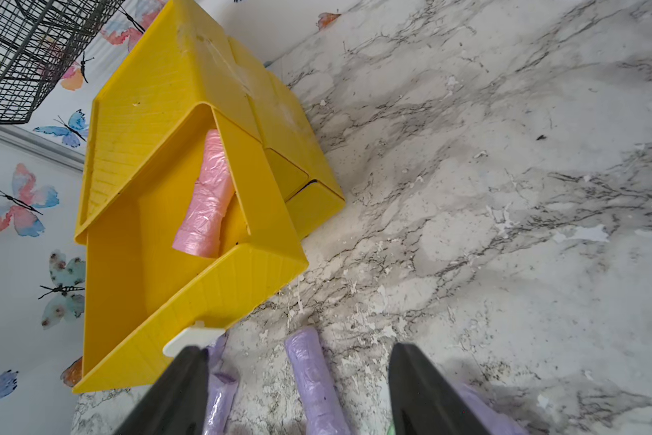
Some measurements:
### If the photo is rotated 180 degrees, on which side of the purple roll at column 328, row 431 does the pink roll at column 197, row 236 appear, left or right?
Right.

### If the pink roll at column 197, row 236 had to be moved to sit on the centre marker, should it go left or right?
Right.

